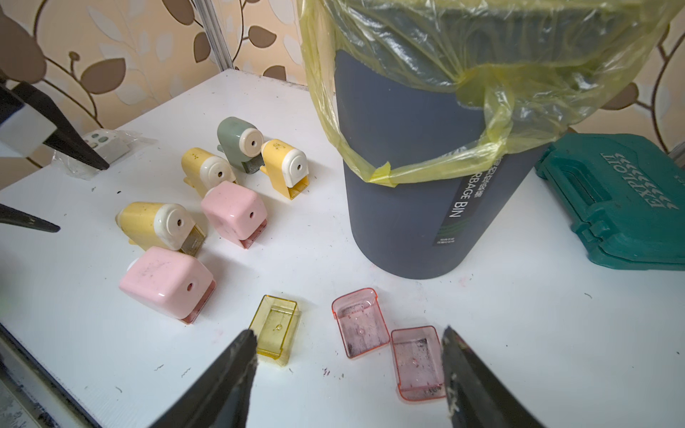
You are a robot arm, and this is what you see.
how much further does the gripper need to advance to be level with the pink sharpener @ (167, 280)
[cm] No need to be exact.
13 cm
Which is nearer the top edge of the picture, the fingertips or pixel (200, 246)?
pixel (200, 246)
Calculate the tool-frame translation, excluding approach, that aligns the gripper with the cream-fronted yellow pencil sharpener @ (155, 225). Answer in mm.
240 mm left; 60 mm down
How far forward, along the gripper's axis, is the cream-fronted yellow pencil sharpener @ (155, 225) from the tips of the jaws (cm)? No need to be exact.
19 cm
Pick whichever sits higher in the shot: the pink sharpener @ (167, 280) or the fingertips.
the pink sharpener @ (167, 280)
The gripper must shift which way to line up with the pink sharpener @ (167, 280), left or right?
left
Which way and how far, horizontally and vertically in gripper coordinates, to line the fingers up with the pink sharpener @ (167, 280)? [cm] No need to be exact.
20 cm left; 9 cm down
